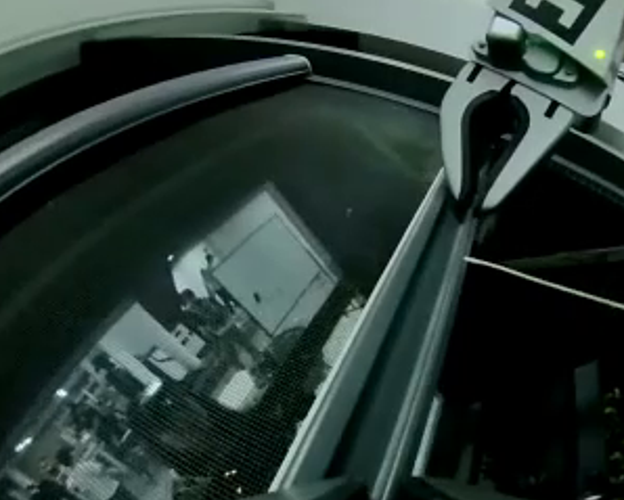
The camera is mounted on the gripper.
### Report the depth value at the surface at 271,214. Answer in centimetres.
21.6 centimetres

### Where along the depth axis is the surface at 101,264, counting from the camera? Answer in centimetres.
18.0 centimetres

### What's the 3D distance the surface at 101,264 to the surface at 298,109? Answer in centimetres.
29.7 centimetres

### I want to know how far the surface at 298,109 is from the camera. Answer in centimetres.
39.3 centimetres

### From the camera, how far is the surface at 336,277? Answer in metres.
0.171 metres

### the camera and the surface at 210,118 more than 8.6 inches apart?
yes

